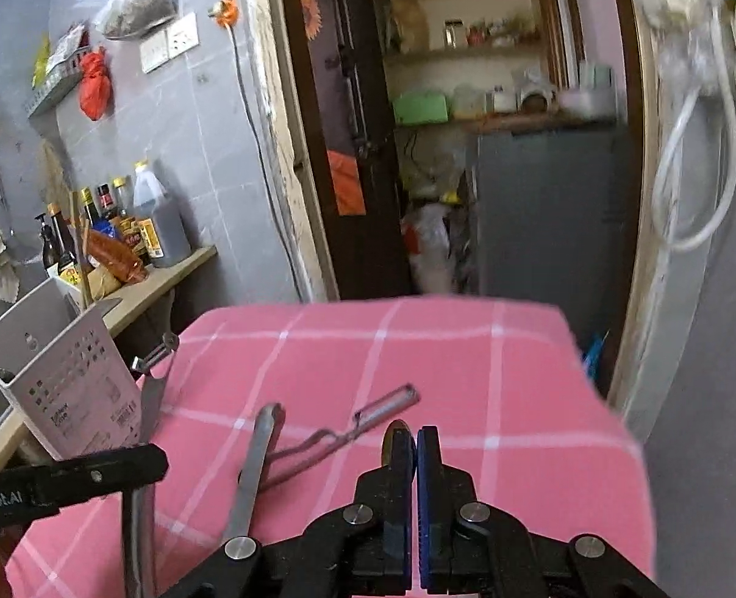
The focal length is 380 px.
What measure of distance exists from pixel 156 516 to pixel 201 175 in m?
0.72

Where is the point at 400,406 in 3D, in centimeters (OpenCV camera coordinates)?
(2.3, 7.9, 26.8)

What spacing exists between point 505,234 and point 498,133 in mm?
296

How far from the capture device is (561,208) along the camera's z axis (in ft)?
3.07

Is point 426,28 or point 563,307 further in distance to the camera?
point 426,28

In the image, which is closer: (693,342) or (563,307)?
(693,342)

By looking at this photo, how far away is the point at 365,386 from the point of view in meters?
0.29

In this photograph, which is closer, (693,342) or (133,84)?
(693,342)

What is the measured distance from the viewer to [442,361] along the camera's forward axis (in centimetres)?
29.2

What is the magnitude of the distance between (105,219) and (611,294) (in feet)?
4.89

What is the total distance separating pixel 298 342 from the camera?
35.9 cm

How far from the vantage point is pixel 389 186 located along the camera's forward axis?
1.56m

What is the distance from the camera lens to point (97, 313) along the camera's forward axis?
260 mm

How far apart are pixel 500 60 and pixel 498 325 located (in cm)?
186.6

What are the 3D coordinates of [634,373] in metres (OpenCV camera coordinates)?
(0.616, 0.158, 0.698)

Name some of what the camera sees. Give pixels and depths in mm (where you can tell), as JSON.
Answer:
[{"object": "white perforated utensil holder", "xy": [74, 384]}, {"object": "slim straight peeler", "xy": [367, 420], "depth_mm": 264}, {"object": "long flat steel utensil", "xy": [257, 455], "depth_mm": 252}]

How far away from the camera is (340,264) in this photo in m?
0.90

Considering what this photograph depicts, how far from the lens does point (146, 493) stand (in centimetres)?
14.1
